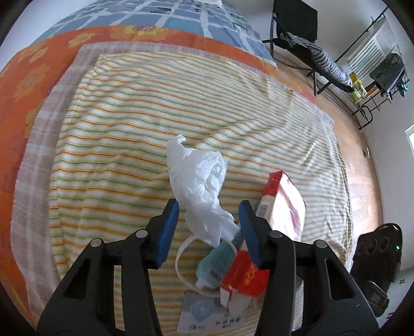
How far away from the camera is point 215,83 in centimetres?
21.8

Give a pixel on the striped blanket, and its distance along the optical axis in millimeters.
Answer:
(124, 144), 143 millimeters

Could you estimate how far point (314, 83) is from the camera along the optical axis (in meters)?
0.991

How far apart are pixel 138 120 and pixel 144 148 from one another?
0.111 ft

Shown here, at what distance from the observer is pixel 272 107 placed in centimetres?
25.4

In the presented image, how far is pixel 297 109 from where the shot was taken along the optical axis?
0.293 metres

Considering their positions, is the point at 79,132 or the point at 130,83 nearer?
the point at 79,132

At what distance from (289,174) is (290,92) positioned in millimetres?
211

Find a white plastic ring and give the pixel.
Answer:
[181,258]

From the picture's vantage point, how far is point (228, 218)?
125 mm

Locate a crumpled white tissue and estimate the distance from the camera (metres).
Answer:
[202,191], 0.125 metres

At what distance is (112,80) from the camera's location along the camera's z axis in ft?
0.522

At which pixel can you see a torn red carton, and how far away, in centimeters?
(243, 279), 10.0 centimeters

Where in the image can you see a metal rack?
(377,105)

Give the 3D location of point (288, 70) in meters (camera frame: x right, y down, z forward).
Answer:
(0.799, -0.908, 1.223)

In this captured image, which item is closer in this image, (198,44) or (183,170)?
(183,170)

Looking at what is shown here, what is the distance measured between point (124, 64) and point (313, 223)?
376 millimetres

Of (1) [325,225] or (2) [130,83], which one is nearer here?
(2) [130,83]

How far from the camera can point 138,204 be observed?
13.0 cm

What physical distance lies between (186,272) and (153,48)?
31.0cm

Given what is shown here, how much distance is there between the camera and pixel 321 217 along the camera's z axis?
214mm

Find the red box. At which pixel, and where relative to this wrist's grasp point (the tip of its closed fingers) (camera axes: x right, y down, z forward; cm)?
[282, 201], offset (7.5, 0.4, 1.6)

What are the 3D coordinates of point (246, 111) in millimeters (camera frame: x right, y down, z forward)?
(57, -77, 222)
